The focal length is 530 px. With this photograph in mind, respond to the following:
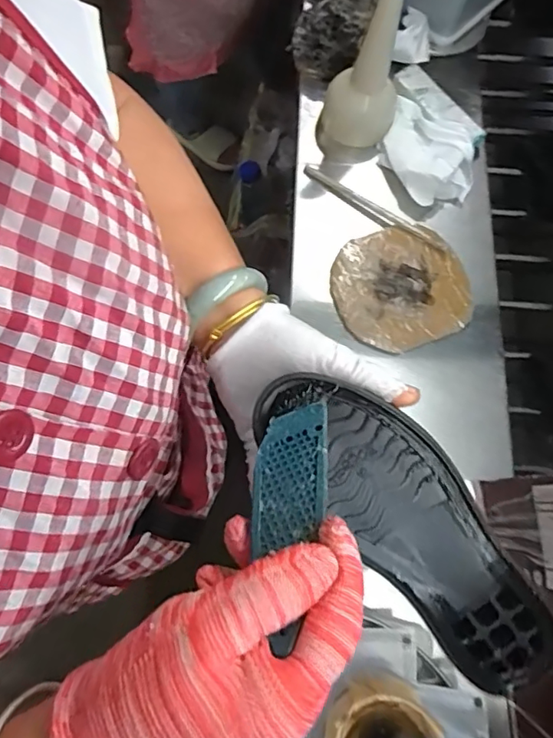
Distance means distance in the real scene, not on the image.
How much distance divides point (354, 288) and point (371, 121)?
214 millimetres

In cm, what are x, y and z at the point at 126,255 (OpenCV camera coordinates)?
(-7.4, -5.6, 25.3)

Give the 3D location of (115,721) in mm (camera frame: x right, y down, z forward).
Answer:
(-59, 128, 204)

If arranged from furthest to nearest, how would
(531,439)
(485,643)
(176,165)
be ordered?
(531,439)
(176,165)
(485,643)

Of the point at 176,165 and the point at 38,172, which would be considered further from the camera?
the point at 176,165

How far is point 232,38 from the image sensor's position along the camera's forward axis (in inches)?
40.49

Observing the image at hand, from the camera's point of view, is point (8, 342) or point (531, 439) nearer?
point (8, 342)

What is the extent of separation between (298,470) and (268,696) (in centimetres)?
9.6

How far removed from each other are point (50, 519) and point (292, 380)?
139 millimetres

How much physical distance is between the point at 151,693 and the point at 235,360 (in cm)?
17.9

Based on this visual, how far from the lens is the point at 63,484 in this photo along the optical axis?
25.1 centimetres

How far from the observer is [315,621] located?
0.212 metres

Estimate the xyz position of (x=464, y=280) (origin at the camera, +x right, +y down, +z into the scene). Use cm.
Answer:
(21.6, -10.4, 61.7)

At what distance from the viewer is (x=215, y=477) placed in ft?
1.593

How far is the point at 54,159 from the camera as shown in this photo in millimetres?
217

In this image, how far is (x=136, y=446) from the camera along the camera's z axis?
283 millimetres

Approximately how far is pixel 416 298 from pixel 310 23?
368 mm

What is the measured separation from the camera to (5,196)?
8.09 inches

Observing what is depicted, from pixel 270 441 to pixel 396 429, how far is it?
0.241 ft

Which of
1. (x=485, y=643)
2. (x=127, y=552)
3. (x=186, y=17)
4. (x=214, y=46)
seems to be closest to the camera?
(x=485, y=643)

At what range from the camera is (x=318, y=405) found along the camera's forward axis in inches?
11.36

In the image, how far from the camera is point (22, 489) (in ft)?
0.781

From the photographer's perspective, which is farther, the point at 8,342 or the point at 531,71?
the point at 531,71
